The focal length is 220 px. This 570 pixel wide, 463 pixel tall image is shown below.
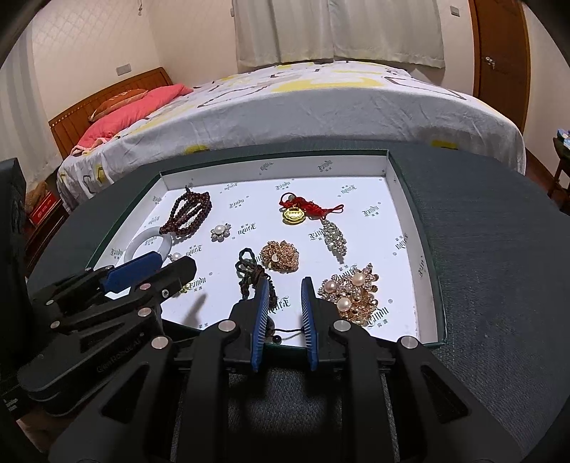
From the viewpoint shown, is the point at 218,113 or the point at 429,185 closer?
the point at 429,185

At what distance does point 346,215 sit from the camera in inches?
8.11

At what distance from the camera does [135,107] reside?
0.951m

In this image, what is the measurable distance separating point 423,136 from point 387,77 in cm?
34.3

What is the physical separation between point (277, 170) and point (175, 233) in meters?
0.144

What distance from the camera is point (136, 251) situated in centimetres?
22.4

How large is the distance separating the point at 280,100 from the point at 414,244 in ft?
1.260

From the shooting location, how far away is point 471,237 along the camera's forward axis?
16.2 cm

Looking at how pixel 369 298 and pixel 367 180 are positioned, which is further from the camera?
pixel 367 180

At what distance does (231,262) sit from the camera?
0.190 m

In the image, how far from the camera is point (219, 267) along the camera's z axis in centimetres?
18.8

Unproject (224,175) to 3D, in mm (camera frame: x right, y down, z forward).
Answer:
(-81, -73, 281)

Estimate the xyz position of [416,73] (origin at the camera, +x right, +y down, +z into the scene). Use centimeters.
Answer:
(103.2, -122.5, 116.2)

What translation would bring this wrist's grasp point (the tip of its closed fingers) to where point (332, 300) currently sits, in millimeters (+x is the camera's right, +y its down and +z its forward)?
(31, 11, 11)

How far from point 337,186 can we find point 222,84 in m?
1.191

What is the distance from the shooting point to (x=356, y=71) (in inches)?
25.39

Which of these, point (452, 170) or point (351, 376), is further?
point (452, 170)

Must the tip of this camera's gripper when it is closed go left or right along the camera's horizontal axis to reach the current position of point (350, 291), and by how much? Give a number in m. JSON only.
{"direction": "right", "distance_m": 0.041}

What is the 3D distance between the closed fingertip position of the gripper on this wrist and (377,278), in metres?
0.063

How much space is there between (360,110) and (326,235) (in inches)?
12.07

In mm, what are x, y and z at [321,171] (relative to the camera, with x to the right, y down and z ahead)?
(43, -69, 254)

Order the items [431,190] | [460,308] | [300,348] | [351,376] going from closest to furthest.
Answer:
1. [351,376]
2. [300,348]
3. [460,308]
4. [431,190]

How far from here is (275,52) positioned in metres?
1.315

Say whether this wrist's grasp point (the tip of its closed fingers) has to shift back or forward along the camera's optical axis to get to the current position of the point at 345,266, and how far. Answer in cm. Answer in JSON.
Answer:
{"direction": "forward", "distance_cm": 3.8}

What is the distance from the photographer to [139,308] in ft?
0.275

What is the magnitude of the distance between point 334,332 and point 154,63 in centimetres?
251.4

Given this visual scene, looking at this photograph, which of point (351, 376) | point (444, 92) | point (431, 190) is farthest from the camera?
point (444, 92)
